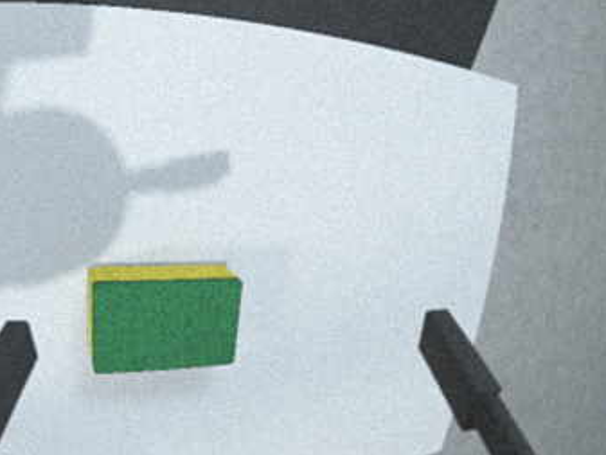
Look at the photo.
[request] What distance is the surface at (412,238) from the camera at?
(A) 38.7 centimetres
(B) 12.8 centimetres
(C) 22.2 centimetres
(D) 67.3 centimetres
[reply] (A) 38.7 centimetres
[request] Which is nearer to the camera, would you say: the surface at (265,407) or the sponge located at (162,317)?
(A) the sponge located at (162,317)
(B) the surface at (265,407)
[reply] (A) the sponge located at (162,317)
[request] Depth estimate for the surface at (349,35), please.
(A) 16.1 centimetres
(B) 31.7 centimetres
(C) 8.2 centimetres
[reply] (B) 31.7 centimetres
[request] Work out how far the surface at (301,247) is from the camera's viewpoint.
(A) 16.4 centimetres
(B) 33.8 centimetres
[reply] (B) 33.8 centimetres
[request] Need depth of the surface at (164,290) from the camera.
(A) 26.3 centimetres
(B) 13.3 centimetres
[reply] (A) 26.3 centimetres
